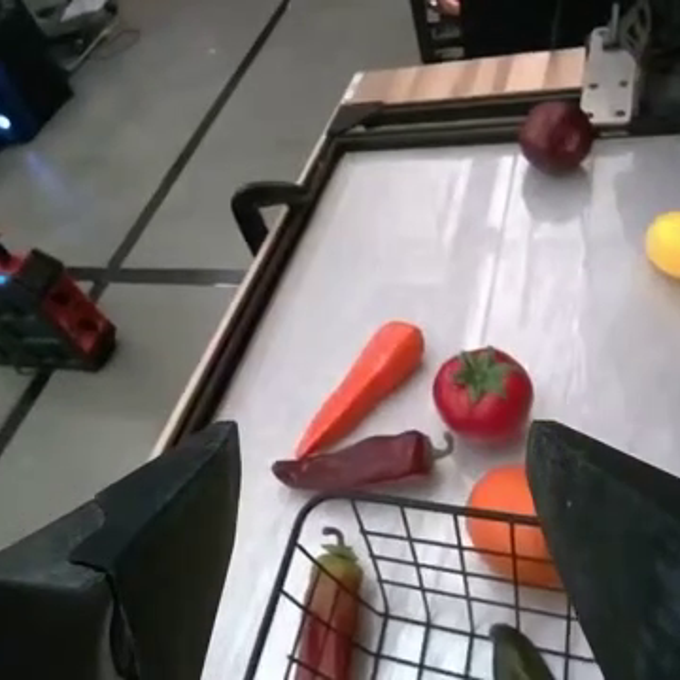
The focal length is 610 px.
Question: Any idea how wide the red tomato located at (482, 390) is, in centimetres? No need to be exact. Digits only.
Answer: 7

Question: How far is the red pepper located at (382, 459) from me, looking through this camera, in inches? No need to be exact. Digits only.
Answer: 17

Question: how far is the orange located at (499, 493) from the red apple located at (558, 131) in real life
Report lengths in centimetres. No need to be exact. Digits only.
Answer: 38

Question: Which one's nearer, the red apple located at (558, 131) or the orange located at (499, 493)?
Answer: orange

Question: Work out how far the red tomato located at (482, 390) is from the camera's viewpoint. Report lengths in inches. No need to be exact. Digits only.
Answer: 17

